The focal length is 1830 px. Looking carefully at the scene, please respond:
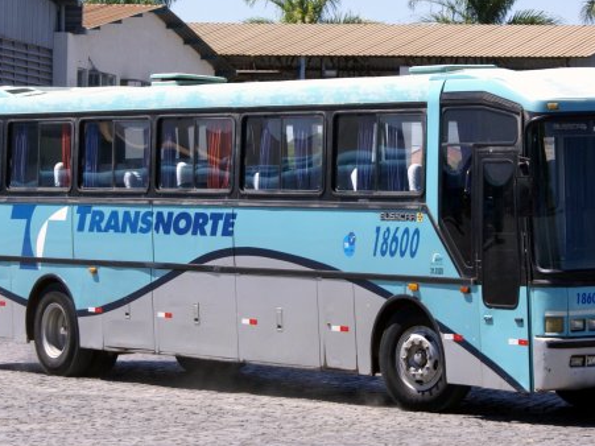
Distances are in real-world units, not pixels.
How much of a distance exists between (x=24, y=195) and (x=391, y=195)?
565 centimetres

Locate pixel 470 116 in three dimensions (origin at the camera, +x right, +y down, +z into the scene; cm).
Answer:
(145, -89, 1528)

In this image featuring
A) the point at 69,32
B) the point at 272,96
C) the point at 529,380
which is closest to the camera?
the point at 529,380

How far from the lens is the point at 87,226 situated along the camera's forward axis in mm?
19282

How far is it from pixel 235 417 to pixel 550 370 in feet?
8.59

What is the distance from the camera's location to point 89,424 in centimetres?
1434

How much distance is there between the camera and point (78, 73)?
153 feet

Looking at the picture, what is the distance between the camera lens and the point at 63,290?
64.9ft

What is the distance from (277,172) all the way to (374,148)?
1.33 m

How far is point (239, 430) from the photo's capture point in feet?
45.7

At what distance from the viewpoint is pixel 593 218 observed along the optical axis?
47.9 feet

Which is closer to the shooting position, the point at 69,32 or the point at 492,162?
the point at 492,162

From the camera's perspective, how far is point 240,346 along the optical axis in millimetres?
17572

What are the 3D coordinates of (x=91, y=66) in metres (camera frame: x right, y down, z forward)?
(-5.25, -3.99, 46.85)

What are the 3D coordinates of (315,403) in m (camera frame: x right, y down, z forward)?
(0.17, 1.62, 16.49)

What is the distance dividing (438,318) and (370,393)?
2.30 metres

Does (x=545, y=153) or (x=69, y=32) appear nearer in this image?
(x=545, y=153)

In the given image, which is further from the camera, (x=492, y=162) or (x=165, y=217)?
(x=165, y=217)

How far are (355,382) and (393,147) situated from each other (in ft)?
12.1

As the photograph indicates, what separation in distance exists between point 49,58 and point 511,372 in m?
32.4

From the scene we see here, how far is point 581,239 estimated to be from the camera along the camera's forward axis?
572 inches

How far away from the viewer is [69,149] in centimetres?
1961

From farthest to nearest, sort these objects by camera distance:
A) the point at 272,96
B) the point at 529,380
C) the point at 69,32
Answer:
the point at 69,32 → the point at 272,96 → the point at 529,380
